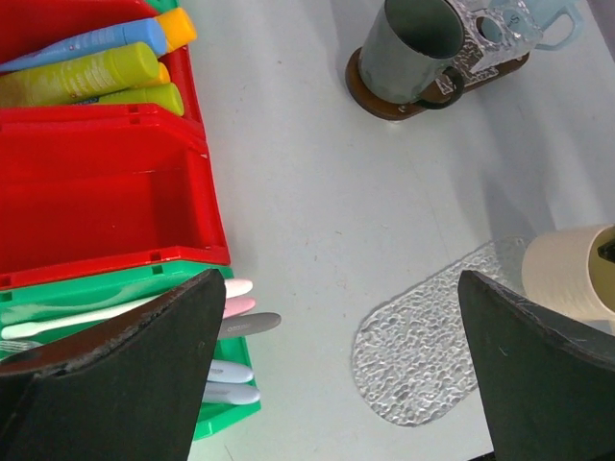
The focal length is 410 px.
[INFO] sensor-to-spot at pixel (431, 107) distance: 17.1 inches
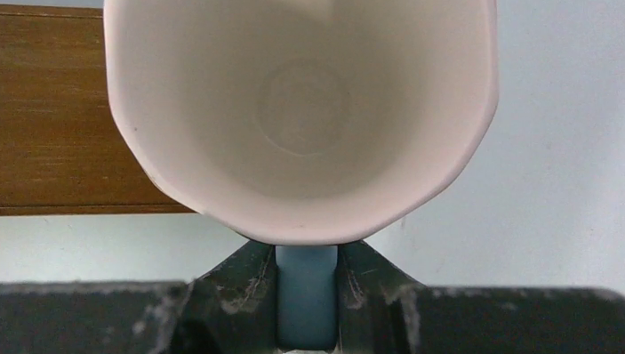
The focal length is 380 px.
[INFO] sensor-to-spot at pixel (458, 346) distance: 1.3 inches
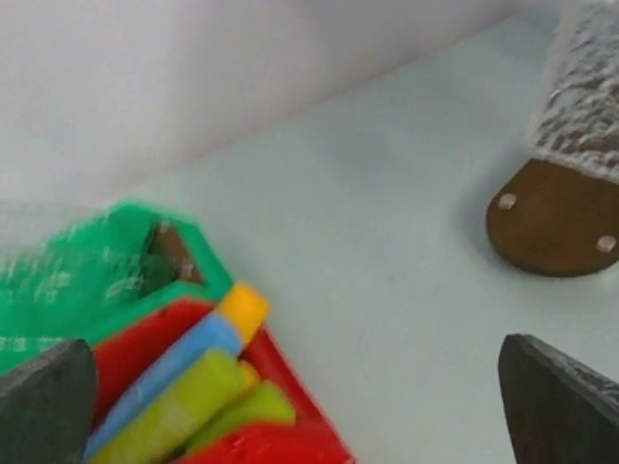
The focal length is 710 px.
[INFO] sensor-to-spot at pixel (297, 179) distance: 25.2 inches
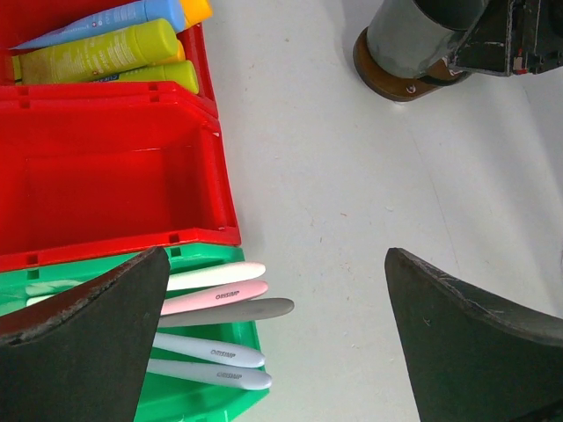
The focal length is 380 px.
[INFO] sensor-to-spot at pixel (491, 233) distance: 17.0 inches
